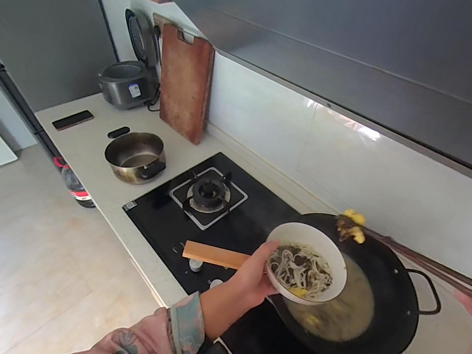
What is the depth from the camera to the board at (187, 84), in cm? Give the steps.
Opposite edges: (196, 36), (193, 144)
Physical size parallel to the image plane ≈ 44.4 cm
Size in pixels = √((196 - 193)² + (144 - 36)²) = 108 px
Focal length ≈ 240 px
Distance from the camera = focal length × physical size / size in pixels = 240 × 44.4 / 108 = 98.7 cm
